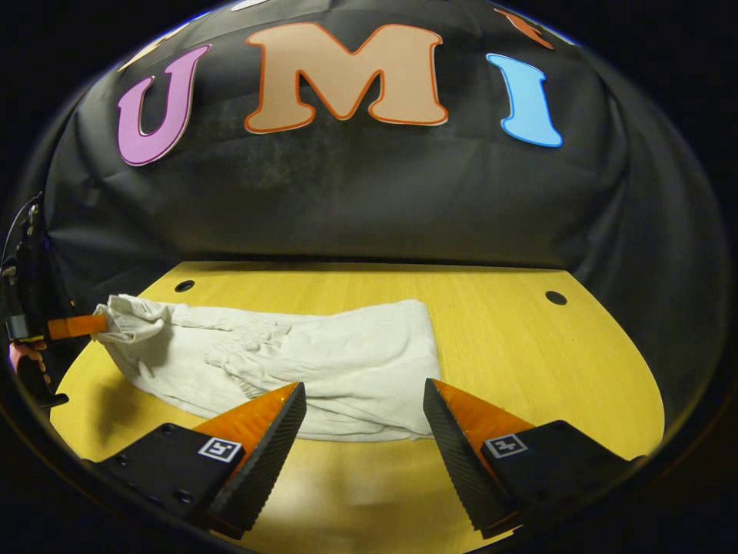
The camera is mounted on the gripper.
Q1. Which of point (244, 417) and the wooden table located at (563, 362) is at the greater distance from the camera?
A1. Of point (244, 417) and the wooden table located at (563, 362), the one sitting further away is the wooden table located at (563, 362).

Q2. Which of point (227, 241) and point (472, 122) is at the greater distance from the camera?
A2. Of point (227, 241) and point (472, 122), the one sitting further away is point (227, 241).

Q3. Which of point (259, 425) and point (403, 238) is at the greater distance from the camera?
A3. Of point (259, 425) and point (403, 238), the one sitting further away is point (403, 238).

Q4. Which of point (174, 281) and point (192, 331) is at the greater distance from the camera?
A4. Of point (174, 281) and point (192, 331), the one sitting further away is point (174, 281).

